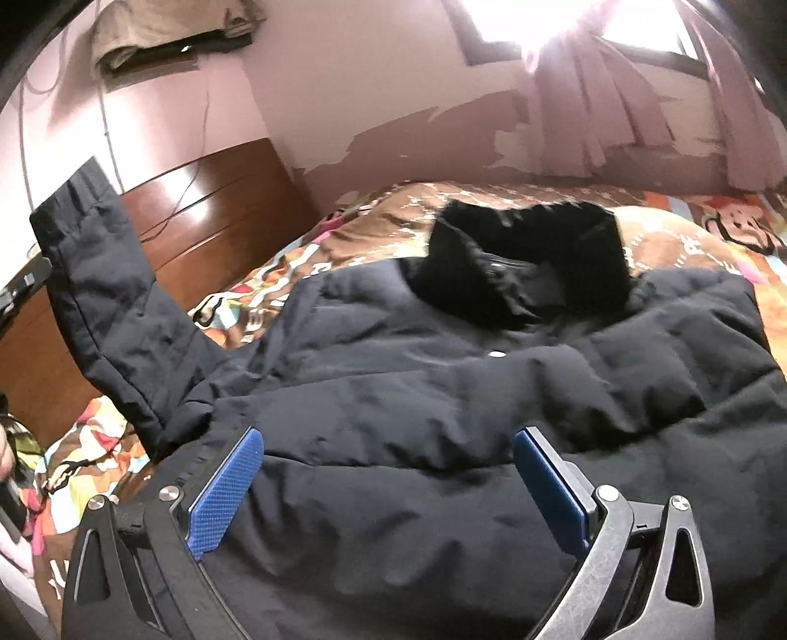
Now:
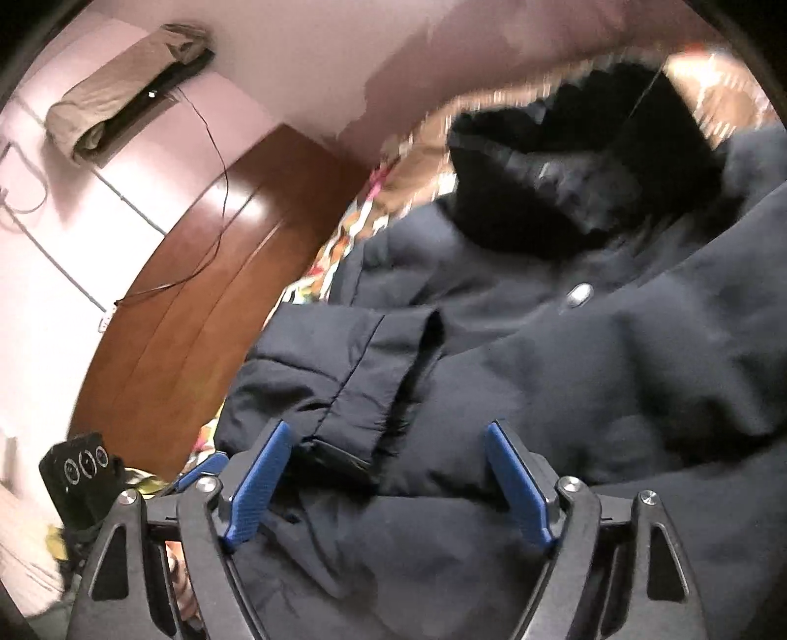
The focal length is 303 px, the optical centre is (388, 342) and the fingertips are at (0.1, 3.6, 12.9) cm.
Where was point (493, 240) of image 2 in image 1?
[440, 302]
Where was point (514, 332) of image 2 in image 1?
[449, 365]
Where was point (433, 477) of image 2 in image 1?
[391, 448]
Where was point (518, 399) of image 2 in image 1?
[454, 404]
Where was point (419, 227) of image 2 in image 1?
[384, 276]
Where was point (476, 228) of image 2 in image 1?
[432, 290]
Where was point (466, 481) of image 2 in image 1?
[418, 454]
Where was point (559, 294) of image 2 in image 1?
[483, 353]
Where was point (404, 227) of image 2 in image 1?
[372, 272]
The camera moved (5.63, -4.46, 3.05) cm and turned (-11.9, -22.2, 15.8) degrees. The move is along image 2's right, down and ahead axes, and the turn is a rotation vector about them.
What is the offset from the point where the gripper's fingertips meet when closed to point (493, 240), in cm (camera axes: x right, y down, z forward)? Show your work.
Same point in image 1: (440, 302)
Lens distortion: too large to triangulate
Estimated depth ≈ 21.1 cm
Right of the camera ≈ 8.0 cm
Down from the camera ≈ -7.8 cm
Offset = (right, down, depth) − fingertips = (8.0, -7.8, 21.1) − (0.1, 3.6, 12.9) = (7.9, -11.4, 8.2) cm
If I closed now, would that point be between the fingertips? no
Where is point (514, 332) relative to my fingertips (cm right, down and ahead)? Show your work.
Same point in image 1: (449, 365)
Lens distortion: too large to triangulate
Estimated depth ≈ 17.0 cm
Right of the camera ≈ 7.5 cm
Down from the camera ≈ -0.6 cm
Offset = (right, down, depth) − fingertips = (7.5, -0.6, 17.0) − (0.1, 3.6, 12.9) = (7.4, -4.2, 4.1) cm
If I closed now, would that point be between the fingertips? no
